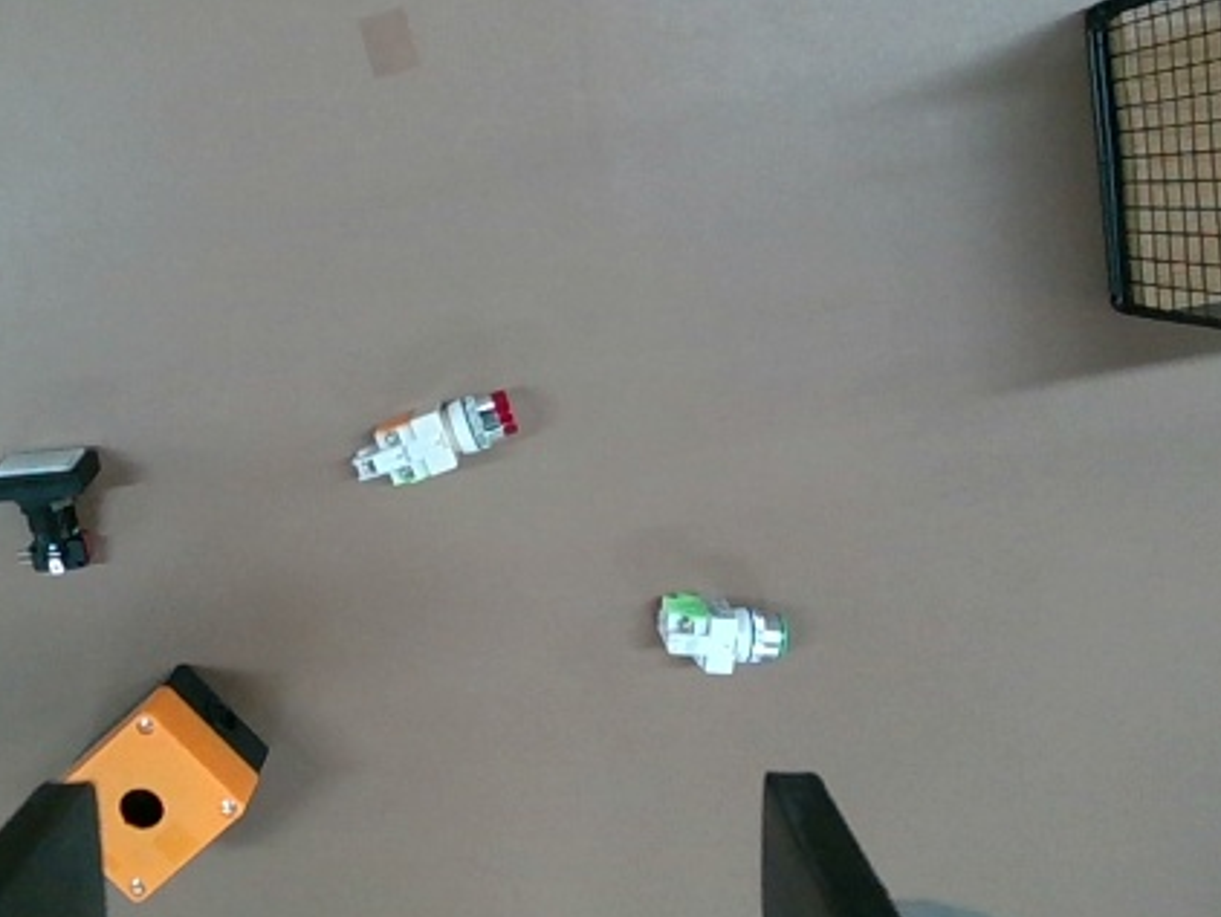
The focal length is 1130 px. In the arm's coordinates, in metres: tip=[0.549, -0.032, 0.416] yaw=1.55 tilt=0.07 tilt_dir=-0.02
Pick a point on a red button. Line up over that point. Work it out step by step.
Red button: at (435, 438)
Going straight down, the gripper lands at: (489, 372)
Offset right in the picture ≈ -0.026 m
Offset up in the picture ≈ -0.027 m
Picture right, in the arm's axes = (cos(yaw), sin(yaw)) = (cos(1.55), sin(1.55)) = (0.021, 1.000)
Picture up, in the arm's axes = (-sin(yaw), cos(yaw)) = (-1.000, 0.021)
Move = offset right × picture right + offset up × picture up = -0.026 × (0.021, 1.000) + (-0.027) × (-1.000, 0.021) = (0.026, -0.027) m
Target = tip + move = (0.549, -0.032) + (0.026, -0.027) = (0.575, -0.059) m
Length of the move = √(0.026² + (-0.027)²) = 0.037 m
Lined up before moving (within 0.02 m)? 0.037 ≥ 0.02, so no
